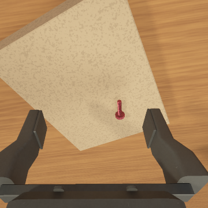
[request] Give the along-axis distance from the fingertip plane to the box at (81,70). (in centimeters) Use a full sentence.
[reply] The approach depth from the fingertips to the box at (81,70) is about 4.1 centimeters.
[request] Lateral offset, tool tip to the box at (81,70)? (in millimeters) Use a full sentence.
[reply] The lateral shift required before the jaws line up with the box at (81,70) is 10 millimeters left.
